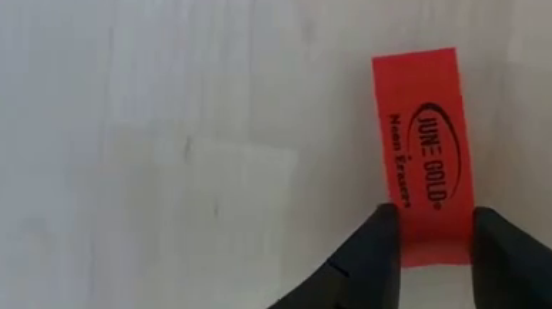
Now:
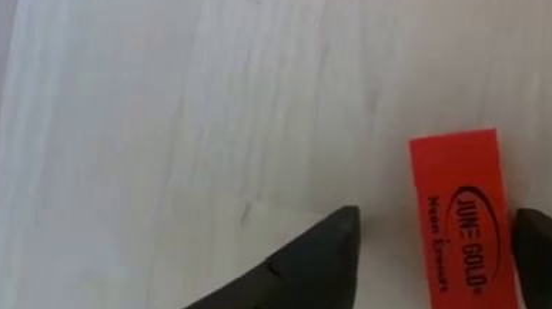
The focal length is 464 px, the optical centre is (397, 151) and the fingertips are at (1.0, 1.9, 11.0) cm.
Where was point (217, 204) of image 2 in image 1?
[160, 142]
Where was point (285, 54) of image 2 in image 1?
out of view
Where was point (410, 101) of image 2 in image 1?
[346, 30]
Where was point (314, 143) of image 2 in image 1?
[252, 74]
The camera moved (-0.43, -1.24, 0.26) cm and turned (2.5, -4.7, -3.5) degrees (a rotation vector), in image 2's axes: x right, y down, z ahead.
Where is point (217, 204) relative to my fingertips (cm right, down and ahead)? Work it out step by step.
Same point in image 1: (160, 142)
Lens distortion: small
Corrected for the turn = (160, 142) rotated by (-2.5, 4.7, 3.5) degrees = (207, 149)
Parallax in y = 149 − 204 = -55 px
Pixels from centre = 149 − 151 = -2 px
Depth = (focal length × move down − pixels from centre × move ahead) ÷ parallax = (464 × (-1.24) − (-2) × 0.26) ÷ (-55) = (-575.36 − (-0.52)) ÷ (-55) = -574.84 ÷ (-55) = 10.5 cm
Right of the camera = (x − centre x) × depth ÷ focal length = (217 − 397) × 10.5 ÷ 464 = -4.1 cm
Down from the camera = (y − centre y) × depth ÷ focal length = (204 − 151) × 10.5 ÷ 464 = 1.2 cm
From the fingertips = (right, down, depth) − fingertips = (-4.1, 1.2, 10.5) − (1.0, 1.9, 11.0) = (-5.1, -0.7, -0.5) cm
Would the fingertips close on that exact spot? no
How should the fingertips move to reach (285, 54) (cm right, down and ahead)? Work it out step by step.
Same point in image 1: out of view, so can't triangulate
Depth by eye ≈ 10.4 cm
Right of the camera = (x − centre x) × depth ÷ focal length = (285 − 397) × 10.4 ÷ 464 = -2.5 cm
Down from the camera = (y − centre y) × depth ÷ focal length = (54 − 151) × 10.4 ÷ 464 = -2.2 cm
From the fingertips = (right, down, depth) − fingertips = (-2.5, -2.2, 10.4) − (1.0, 1.9, 11.0) = (-3.5, -4.1, -0.6) cm
Would the fingertips close on that exact spot? no
